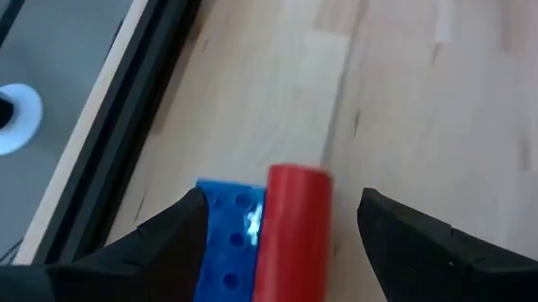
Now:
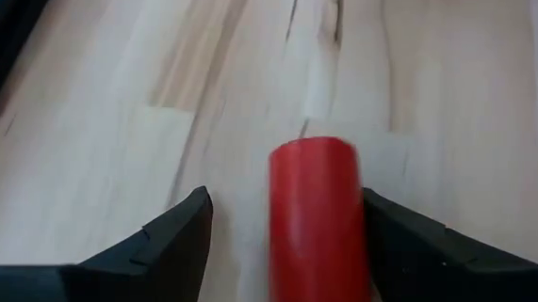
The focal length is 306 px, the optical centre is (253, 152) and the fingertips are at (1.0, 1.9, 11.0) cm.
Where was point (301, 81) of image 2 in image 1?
[432, 15]
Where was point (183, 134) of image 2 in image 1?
[342, 54]
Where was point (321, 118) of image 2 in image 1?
[449, 42]
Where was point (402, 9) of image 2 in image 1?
out of view
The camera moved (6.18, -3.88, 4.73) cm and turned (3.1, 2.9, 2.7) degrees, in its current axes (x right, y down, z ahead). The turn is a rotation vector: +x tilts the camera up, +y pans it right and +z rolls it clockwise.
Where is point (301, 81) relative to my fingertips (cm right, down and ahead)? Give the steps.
Match in image 1: (432, 15)
Lens distortion: small
Corrected for the turn = (432, 15) rotated by (-3.1, -2.9, -2.7) degrees = (402, 30)
Parallax in x = 402 - 301 = 101 px
Pixels from centre = 402 - 253 = 149 px
Depth = (focal length * move right - pixels from centre * move ahead) / parallax = (306 * 6.18 - 149 * 4.73) / 101 = (1891.08 - 704.77) / 101 = 1186.31 / 101 = 11.7 cm
Right of the camera = (x - centre x) * depth / focal length = (301 - 253) * 11.7 / 306 = 1.8 cm
Down from the camera = (y - centre y) * depth / focal length = (81 - 152) * 11.7 / 306 = -2.7 cm
From the fingertips = (right, down, depth) - fingertips = (1.8, -2.7, 11.7) - (1.0, 1.9, 11.0) = (0.8, -4.6, 0.7) cm
Between the fingers? no
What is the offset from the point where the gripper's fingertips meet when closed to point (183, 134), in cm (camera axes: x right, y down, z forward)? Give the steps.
Match in image 1: (342, 54)
Lens distortion: small
Corrected for the turn = (342, 54) rotated by (-3.1, -2.9, -2.7) degrees = (320, 69)
Parallax in x = 320 - 183 = 137 px
Pixels from centre = 320 - 253 = 67 px
Depth = (focal length * move right - pixels from centre * move ahead) / parallax = (306 * 6.18 - 67 * 4.73) / 137 = (1891.08 - 316.91) / 137 = 1574.17 / 137 = 11.5 cm
Right of the camera = (x - centre x) * depth / focal length = (183 - 253) * 11.5 / 306 = -2.6 cm
Down from the camera = (y - centre y) * depth / focal length = (134 - 152) * 11.5 / 306 = -0.7 cm
From the fingertips = (right, down, depth) - fingertips = (-2.6, -0.7, 11.5) - (1.0, 1.9, 11.0) = (-3.6, -2.6, 0.5) cm
Between the fingers? no
